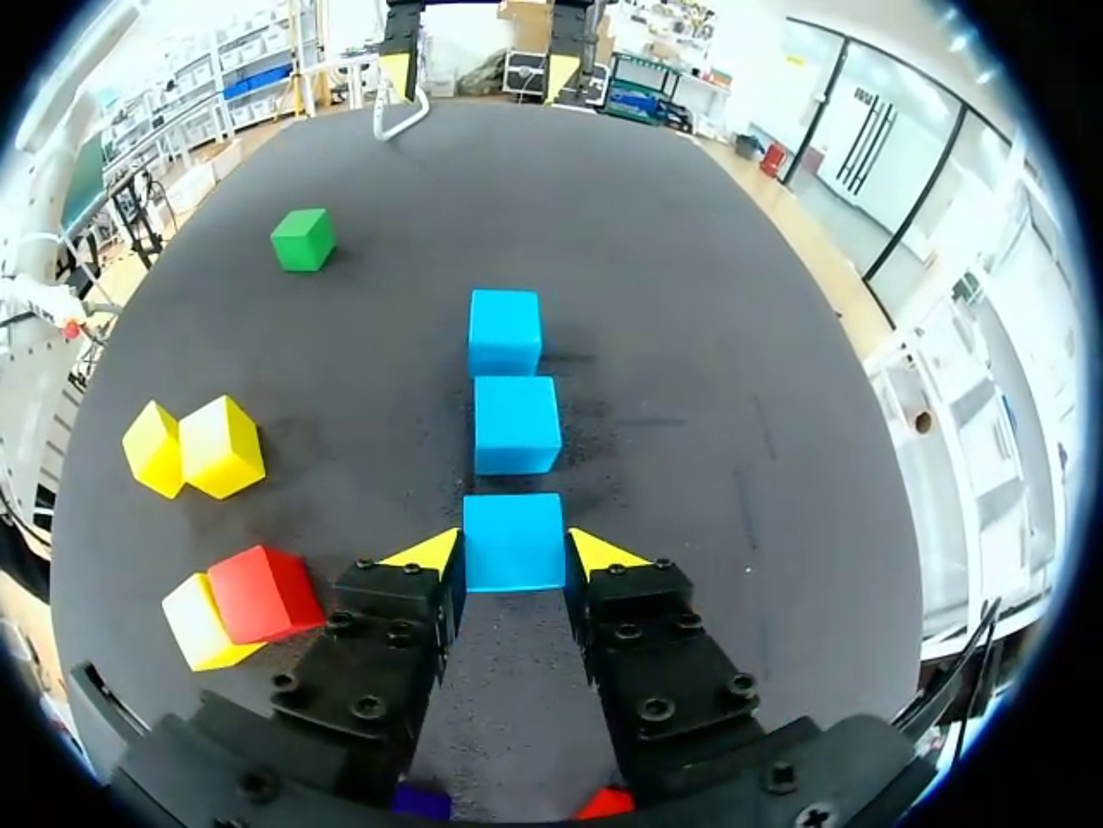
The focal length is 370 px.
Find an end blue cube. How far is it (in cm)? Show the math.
Pixel: (504, 328)
Endpoints: (469, 333), (540, 333)
Span in pixels = 540 - 469 = 71 px
Physical span: about 2.8 cm
Distance = focal length * physical span / span in pixels = 370 * 2.8 / 71 = 14.6 cm
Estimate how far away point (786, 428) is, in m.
0.168
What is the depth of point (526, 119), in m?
0.383
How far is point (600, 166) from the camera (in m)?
0.309
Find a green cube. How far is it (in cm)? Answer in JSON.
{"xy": [304, 240], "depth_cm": 17.3}
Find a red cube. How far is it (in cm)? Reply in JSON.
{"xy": [262, 587], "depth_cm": 8.3}
